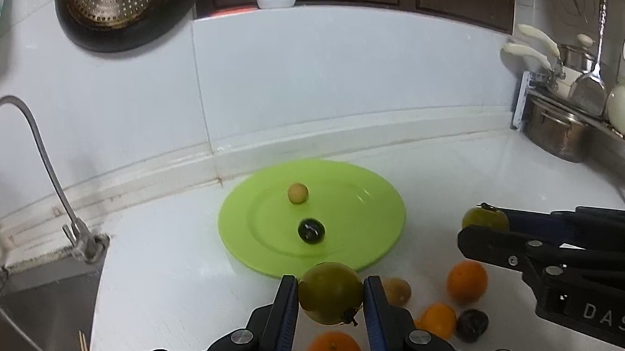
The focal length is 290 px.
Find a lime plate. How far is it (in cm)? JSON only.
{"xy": [360, 211], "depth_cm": 34.8}
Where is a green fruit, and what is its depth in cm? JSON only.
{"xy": [329, 290], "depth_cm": 10.8}
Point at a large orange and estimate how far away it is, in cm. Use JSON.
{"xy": [438, 320], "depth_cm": 20.4}
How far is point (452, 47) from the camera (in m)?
0.46
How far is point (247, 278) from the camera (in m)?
0.28
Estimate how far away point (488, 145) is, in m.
0.54
